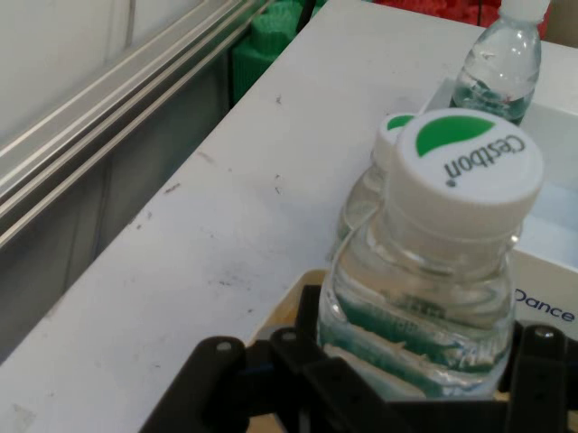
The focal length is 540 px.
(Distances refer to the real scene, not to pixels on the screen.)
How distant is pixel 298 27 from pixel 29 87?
410mm

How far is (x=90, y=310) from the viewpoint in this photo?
1.352 feet

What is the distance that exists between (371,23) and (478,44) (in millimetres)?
372

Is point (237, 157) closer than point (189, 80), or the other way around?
point (237, 157)

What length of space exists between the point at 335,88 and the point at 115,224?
1.385ft

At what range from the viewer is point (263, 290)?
0.432 metres

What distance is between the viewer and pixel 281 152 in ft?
1.824

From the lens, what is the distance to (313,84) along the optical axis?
2.134 ft

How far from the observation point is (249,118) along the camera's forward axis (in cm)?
59.6

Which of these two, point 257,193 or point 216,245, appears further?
point 257,193

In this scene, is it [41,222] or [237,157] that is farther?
[41,222]

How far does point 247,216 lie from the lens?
48.9cm

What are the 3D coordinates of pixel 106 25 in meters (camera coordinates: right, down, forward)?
(-0.232, -0.243, 0.699)

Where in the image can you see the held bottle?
(433,297)

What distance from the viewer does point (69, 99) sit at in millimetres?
627

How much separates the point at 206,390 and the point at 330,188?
0.412m

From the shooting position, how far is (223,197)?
1.660 ft

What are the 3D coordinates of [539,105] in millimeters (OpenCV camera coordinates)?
(224, -100, 494)
